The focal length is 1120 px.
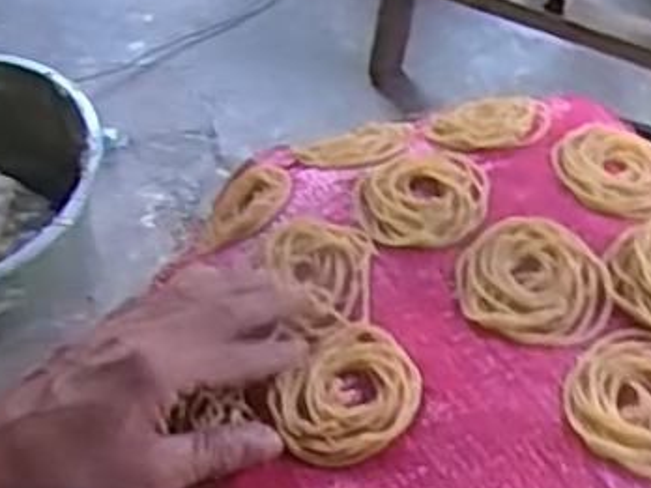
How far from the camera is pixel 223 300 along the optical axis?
0.53m

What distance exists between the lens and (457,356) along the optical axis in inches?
21.17

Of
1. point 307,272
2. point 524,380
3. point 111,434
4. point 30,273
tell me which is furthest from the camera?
point 30,273

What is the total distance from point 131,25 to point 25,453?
1496 millimetres

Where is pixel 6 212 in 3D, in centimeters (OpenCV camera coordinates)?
(-43.5, -4.3, 152.1)

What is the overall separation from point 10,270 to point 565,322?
0.90 meters

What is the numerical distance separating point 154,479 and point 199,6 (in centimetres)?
156.2

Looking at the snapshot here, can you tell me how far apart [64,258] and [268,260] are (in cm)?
86.4

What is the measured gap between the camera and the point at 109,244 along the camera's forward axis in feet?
5.29

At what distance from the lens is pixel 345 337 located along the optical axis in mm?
544

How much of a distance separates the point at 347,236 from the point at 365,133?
9.2 cm

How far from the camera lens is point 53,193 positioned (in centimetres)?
161.0

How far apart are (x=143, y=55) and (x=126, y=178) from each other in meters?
0.25

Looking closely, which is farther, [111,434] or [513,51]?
[513,51]

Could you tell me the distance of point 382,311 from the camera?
1.833ft

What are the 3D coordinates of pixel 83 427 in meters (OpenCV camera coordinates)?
(-0.101, 0.077, 0.468)

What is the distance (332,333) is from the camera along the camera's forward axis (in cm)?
54.9

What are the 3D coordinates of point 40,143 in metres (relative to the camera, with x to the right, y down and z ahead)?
(-0.408, -0.144, 1.592)

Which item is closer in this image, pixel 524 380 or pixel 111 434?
pixel 111 434

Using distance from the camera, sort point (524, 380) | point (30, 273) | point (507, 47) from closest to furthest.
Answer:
1. point (524, 380)
2. point (30, 273)
3. point (507, 47)

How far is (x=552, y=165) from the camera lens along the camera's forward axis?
1.978 feet

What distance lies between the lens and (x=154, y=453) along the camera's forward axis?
0.47 m

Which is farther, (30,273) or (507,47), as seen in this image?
(507,47)
